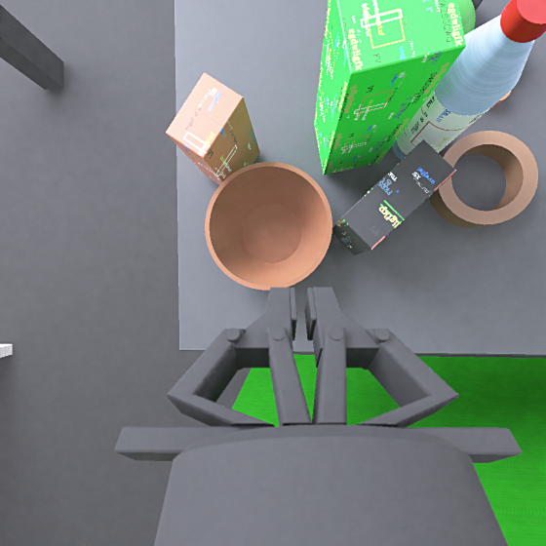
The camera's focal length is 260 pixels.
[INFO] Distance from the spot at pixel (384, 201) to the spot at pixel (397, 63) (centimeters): 10.9
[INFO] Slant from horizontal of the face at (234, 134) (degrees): 90
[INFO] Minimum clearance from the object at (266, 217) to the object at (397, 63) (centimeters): 3.0
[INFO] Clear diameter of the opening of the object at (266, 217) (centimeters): 13.0
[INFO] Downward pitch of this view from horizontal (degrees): 85
